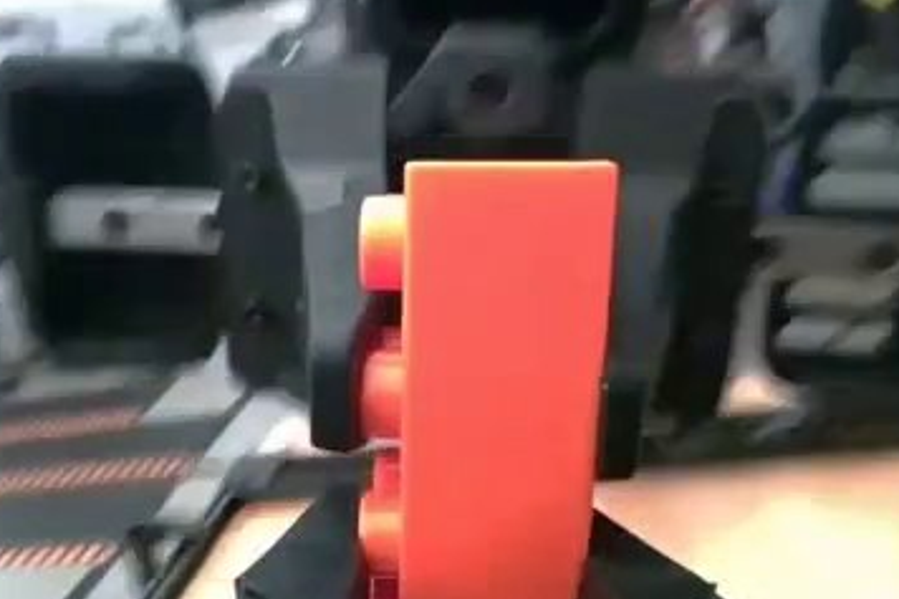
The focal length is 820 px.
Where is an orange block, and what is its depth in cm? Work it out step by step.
Pixel: (508, 221)
Edges: (402, 454), (591, 468)
Size in pixels = sqrt((591 - 402)^2 + (468 - 454)^2) = 190 px
True size ≈ 1.9 cm
Distance = focal length * true size / size in pixels = 820 * 1.9 / 190 = 8.2 cm
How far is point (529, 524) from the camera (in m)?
0.08
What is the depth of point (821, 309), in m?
0.15
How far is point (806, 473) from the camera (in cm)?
65.3
